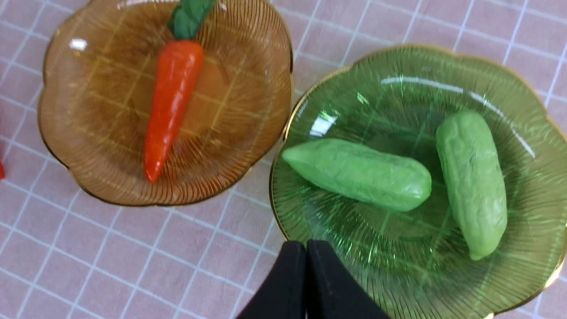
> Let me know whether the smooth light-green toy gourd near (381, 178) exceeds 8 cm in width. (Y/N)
N
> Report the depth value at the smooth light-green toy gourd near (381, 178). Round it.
The depth is 33 cm.
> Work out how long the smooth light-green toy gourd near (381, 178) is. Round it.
I'd put the smooth light-green toy gourd near (381, 178) at 13 cm.
